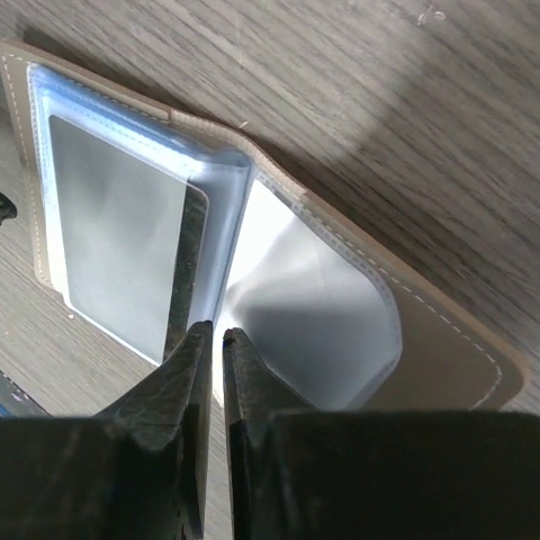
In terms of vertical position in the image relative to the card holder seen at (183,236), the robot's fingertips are further down.
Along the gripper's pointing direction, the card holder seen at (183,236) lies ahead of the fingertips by 1.2 centimeters.
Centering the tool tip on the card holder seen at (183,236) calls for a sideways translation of 0.9 centimeters to the left.
